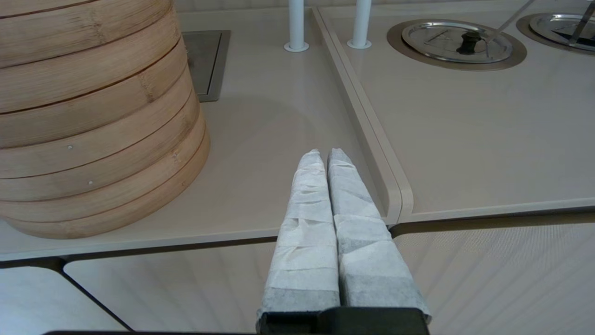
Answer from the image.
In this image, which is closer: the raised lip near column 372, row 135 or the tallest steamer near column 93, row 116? The tallest steamer.
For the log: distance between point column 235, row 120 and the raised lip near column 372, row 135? 195 mm.
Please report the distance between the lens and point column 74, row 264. 309 mm.
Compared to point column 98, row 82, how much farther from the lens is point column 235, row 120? 190 mm.
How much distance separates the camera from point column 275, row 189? 339 mm.
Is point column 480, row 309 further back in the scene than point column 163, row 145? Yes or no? Yes.
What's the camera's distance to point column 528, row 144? 369 mm.
